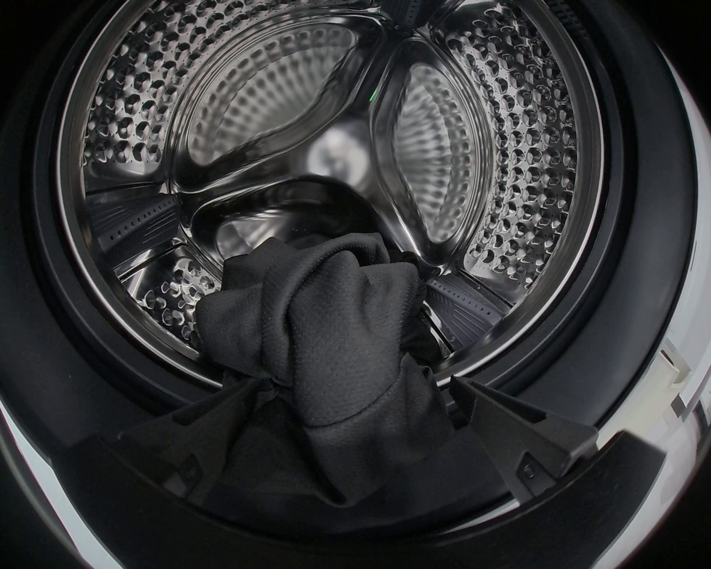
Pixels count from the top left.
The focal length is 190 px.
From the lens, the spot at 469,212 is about 0.295 m away.
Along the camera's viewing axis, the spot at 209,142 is 0.191 m out.
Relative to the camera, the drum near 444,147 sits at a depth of 0.249 m.
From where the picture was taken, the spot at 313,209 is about 0.237 m away.
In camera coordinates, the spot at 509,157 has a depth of 0.202 m.
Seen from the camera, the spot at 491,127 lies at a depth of 0.207 m.
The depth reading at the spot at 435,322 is 0.265 m.
